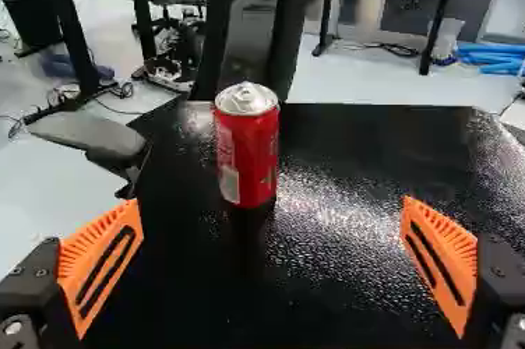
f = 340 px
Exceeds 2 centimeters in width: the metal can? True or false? true
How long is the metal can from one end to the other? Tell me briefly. around 11.5 centimeters
